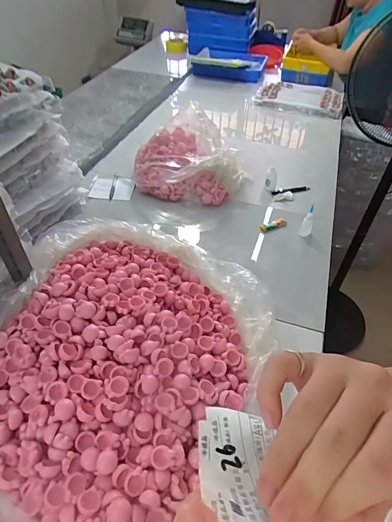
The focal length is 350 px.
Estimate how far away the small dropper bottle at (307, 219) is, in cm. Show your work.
Edges: (313, 204), (302, 237)
Real span ≈ 9.4 cm
Span in the image = √((313 − 302)² + (237 − 204)²) = 35 px
Distance from the camera = focal length × real span ÷ span in the image = 350 × 9.4 ÷ 35 = 94.0 cm
